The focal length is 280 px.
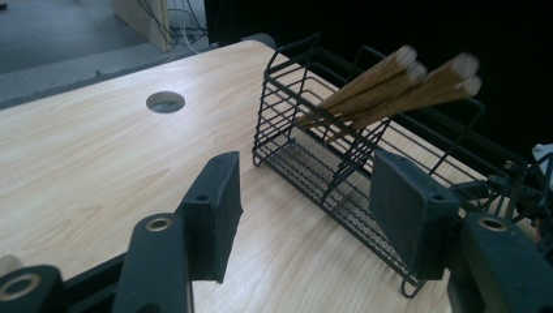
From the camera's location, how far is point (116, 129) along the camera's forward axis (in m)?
0.331

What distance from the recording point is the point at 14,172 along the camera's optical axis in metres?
0.271

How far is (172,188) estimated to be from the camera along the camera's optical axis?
0.952ft

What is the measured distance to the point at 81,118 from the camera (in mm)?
334

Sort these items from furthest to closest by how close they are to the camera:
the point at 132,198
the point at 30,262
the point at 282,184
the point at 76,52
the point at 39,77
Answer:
the point at 76,52, the point at 39,77, the point at 282,184, the point at 132,198, the point at 30,262

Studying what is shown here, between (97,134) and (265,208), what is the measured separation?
0.691ft

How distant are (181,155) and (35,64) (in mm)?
1496

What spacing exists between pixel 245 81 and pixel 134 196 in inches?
9.86

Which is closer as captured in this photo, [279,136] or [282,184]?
[282,184]

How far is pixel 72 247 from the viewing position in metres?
0.234

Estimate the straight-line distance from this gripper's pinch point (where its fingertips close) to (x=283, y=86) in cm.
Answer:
13.1

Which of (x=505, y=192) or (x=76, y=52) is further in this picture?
(x=76, y=52)

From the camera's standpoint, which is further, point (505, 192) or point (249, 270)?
point (505, 192)

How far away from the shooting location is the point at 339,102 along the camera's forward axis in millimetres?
186

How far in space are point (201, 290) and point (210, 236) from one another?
187 mm

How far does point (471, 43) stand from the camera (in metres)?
0.888

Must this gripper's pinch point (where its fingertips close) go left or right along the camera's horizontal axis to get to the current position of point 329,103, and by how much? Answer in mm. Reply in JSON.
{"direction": "right", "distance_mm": 27}

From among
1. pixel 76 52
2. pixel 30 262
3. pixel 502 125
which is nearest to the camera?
pixel 30 262

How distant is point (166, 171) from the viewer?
30.3 cm

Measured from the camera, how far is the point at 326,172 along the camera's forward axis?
13.47 inches

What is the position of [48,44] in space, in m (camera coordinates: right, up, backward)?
(-1.174, 0.573, -1.442)

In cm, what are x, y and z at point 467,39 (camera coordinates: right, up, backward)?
(60.5, 37.1, -89.1)

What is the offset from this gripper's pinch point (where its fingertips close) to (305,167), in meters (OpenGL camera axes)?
(0.023, -0.006, -0.215)

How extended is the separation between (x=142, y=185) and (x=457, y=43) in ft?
3.406

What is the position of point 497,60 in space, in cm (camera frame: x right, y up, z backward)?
(67.4, 29.3, -85.9)

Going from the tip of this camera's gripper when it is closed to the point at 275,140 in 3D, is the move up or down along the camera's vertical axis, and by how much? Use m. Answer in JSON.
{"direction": "up", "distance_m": 0.028}

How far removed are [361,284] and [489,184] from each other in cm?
19.4
